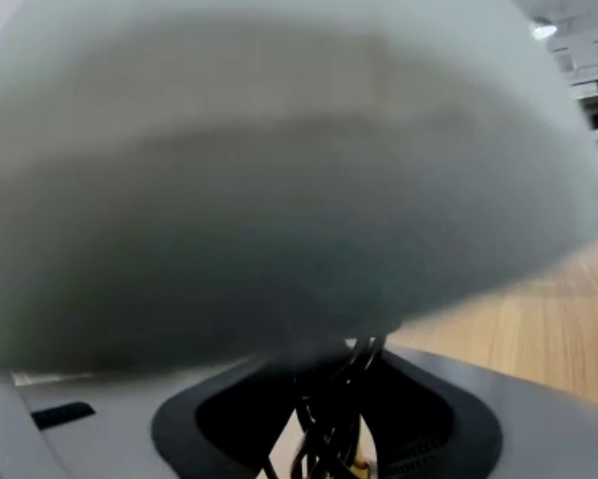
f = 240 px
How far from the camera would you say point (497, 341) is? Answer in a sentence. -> It's roughly 21.8 cm from the lens.
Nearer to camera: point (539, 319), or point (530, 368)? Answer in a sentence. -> That's point (530, 368).
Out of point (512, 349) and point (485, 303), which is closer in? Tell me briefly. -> Point (512, 349), by the look of it.
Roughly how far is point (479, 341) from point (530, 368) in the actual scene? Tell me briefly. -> Best guess: 7.2 cm.
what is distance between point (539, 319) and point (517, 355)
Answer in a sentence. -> My estimate is 7.0 cm.
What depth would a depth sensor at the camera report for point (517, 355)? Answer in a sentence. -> I'd say 18.6 cm.
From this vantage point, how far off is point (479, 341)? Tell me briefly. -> Looks like 23.3 cm.
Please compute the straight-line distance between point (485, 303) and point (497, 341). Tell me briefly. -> 8.1 cm
